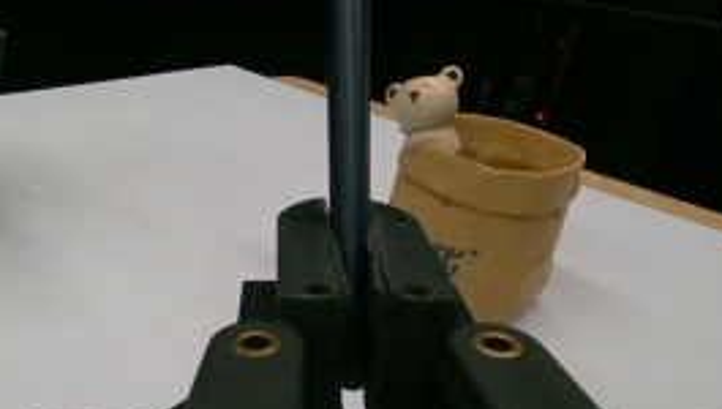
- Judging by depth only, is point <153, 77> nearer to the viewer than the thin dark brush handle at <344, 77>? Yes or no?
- No.
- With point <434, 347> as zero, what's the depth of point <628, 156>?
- 1.679 m.
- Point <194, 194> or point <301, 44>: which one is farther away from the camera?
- Point <301, 44>.
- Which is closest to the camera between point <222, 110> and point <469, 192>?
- Point <469, 192>.
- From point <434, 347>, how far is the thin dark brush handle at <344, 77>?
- 0.037 m.
